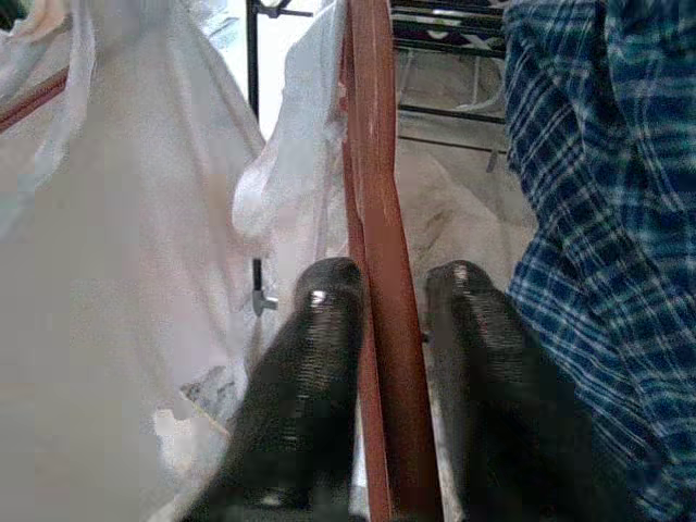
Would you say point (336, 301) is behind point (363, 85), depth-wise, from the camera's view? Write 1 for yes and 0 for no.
0
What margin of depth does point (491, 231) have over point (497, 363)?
Roughly 1010 mm.
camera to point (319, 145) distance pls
About 179 mm from the camera.
